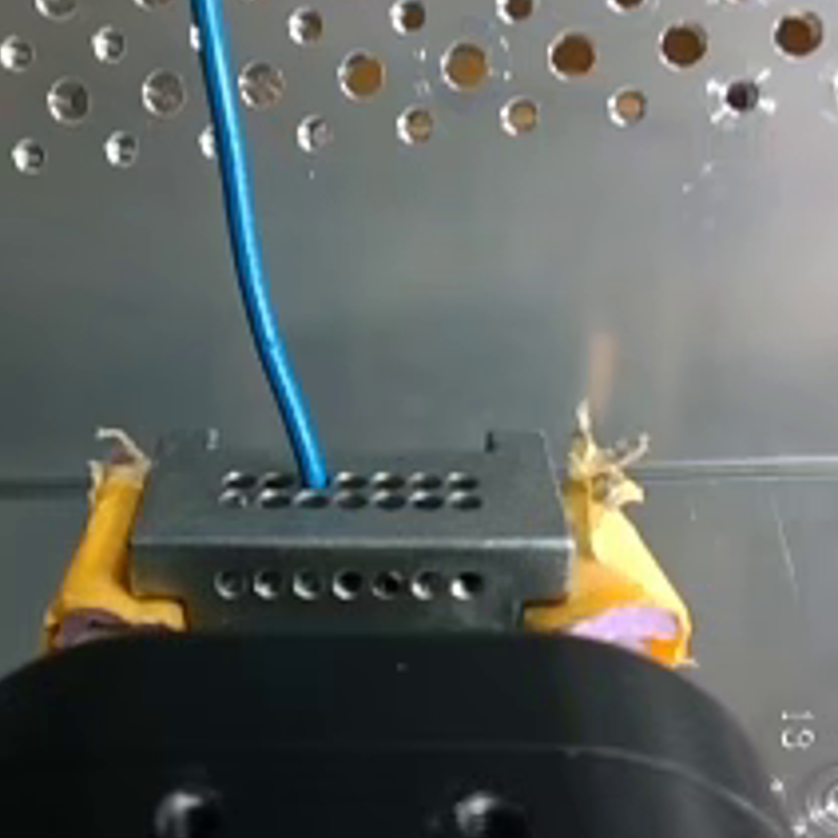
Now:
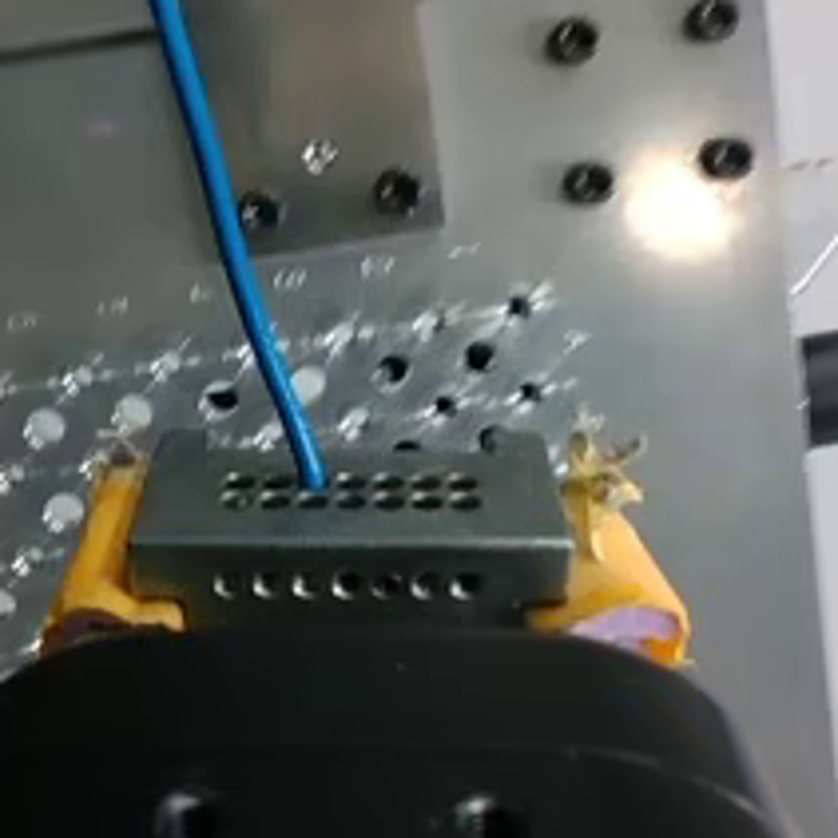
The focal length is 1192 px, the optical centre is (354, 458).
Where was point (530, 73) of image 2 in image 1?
out of view
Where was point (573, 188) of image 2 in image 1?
out of view
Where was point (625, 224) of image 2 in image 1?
out of view
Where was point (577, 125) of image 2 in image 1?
out of view
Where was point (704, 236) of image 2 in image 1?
out of view
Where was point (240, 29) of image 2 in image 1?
out of view
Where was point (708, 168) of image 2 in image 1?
out of view
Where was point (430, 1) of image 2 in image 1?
out of view
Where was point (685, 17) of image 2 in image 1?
out of view
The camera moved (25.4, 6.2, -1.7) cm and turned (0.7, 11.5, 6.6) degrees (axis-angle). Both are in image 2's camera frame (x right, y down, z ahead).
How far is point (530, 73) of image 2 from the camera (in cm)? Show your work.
In image 1: out of view, so can't triangulate
Estimated depth ≈ 28.0 cm
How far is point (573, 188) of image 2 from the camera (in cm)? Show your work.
In image 1: out of view, so can't triangulate
Estimated depth ≈ 28.3 cm
